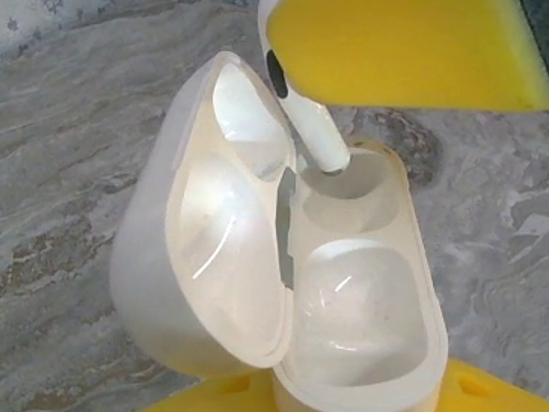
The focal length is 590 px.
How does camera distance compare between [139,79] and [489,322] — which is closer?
[489,322]

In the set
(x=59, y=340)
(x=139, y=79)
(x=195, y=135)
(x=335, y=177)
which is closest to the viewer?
(x=195, y=135)

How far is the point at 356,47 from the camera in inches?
3.06

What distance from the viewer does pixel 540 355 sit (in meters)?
0.321

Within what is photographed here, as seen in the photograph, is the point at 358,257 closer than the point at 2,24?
Yes

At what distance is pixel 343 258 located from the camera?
8.3cm

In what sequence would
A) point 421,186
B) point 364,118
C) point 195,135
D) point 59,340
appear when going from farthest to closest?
point 364,118 → point 421,186 → point 59,340 → point 195,135

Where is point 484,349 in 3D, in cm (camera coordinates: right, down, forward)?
(11.8, 8.1, 32.4)

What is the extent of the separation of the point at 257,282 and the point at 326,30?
0.035 m

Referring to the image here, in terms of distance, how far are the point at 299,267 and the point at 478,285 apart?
1.011 ft

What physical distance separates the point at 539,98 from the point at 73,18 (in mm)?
688

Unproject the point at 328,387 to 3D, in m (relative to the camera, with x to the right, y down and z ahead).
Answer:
(0.006, 0.020, 0.066)

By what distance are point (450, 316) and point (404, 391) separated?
0.967 feet

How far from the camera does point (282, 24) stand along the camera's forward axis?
0.271 ft

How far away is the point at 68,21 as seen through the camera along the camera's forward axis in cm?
67.1

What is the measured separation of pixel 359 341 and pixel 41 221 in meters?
0.374

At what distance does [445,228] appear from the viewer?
401mm

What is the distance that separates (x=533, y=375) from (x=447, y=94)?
286 mm

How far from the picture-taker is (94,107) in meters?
0.520

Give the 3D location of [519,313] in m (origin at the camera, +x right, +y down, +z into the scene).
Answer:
(0.147, 0.065, 0.344)

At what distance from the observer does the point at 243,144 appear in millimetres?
95

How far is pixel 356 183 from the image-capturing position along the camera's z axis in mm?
100
